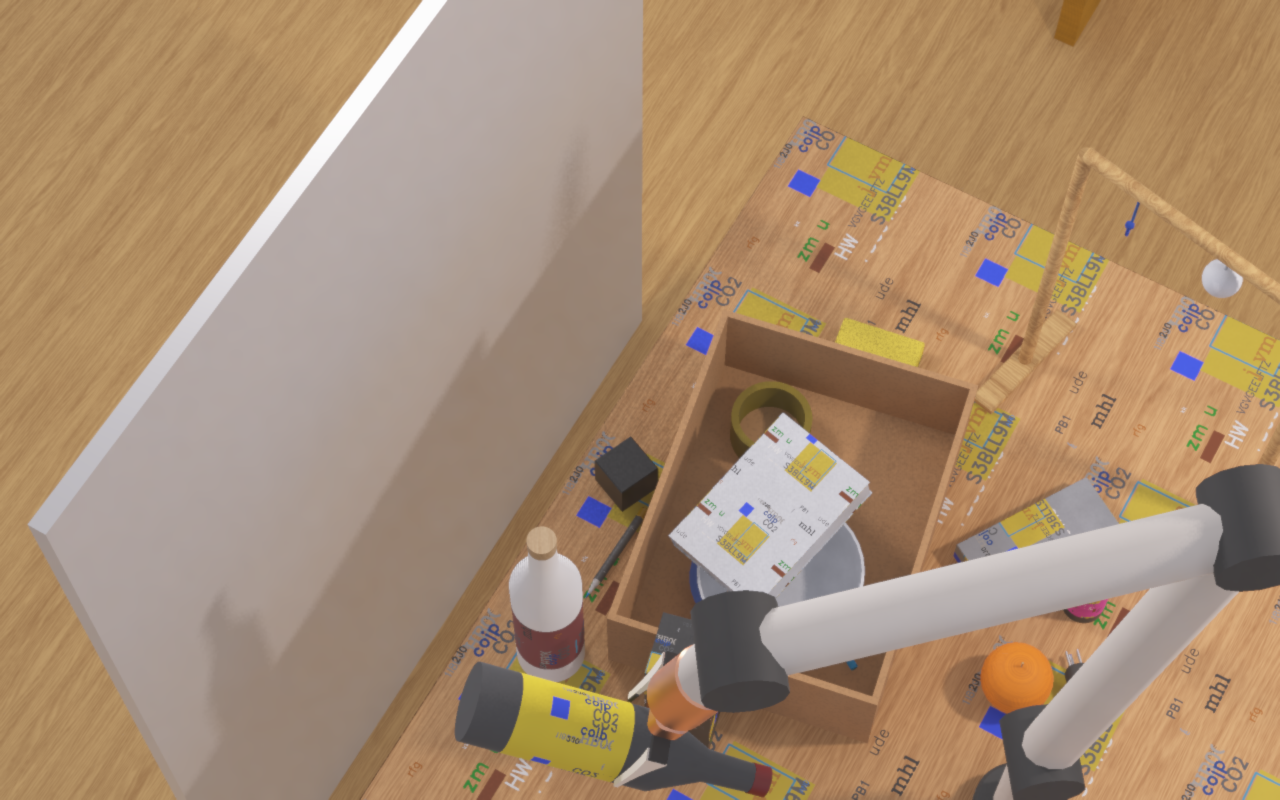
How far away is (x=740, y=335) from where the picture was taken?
2769 millimetres

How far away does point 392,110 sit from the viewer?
8.005 feet

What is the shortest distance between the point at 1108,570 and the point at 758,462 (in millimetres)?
749

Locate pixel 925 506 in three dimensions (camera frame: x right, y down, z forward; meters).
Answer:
(0.326, 0.122, 2.761)

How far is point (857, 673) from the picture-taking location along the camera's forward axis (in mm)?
2668

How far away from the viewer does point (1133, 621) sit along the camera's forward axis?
2121 mm

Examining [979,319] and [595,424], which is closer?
[979,319]

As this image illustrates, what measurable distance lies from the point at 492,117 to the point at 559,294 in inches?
23.05

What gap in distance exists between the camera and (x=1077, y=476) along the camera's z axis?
2.782 metres

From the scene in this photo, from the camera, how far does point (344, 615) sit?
120.60 inches

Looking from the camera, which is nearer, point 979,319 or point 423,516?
point 979,319

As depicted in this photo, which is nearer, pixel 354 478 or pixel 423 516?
pixel 354 478

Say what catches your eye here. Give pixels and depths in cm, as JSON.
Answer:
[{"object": "bottle", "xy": [586, 733], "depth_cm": 221.8}, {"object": "book", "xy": [771, 511], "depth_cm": 262.4}]

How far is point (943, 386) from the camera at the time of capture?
8.903ft

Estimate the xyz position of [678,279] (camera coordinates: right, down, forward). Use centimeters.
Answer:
(6.0, -18.8, 377.0)

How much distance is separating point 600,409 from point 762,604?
1.680 m

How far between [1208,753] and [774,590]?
507mm

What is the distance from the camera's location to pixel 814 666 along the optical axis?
1991 mm
